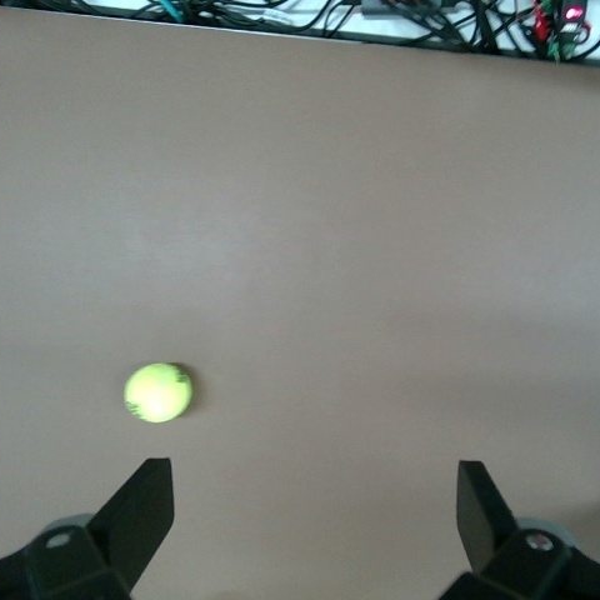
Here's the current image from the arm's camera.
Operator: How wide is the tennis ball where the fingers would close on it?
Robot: 7.2 centimetres.
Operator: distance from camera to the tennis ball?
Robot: 54.3 centimetres.
